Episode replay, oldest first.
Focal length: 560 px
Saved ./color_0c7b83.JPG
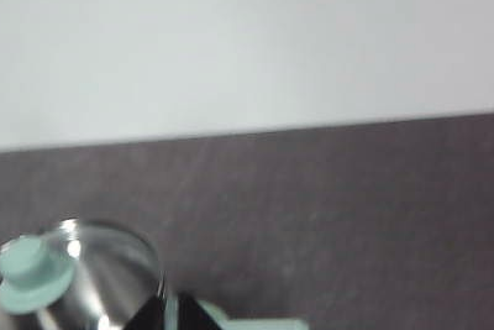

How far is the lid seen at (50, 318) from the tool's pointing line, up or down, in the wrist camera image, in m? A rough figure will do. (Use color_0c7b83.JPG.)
0.13 down

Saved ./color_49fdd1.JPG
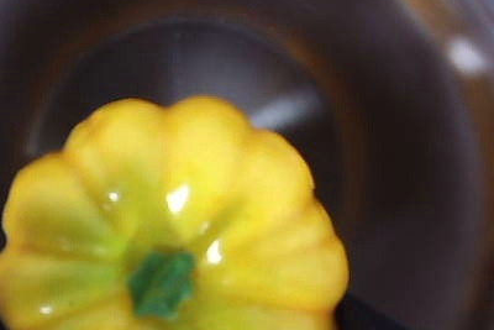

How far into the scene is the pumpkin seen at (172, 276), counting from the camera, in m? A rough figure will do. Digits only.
0.10

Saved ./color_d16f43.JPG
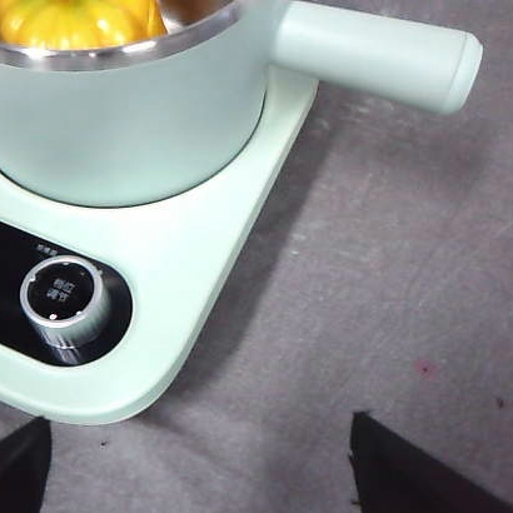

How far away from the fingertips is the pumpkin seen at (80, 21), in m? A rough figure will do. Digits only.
0.21

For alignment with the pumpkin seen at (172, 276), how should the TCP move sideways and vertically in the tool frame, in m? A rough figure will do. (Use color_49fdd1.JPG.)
0.00 to the left; 0.02 up

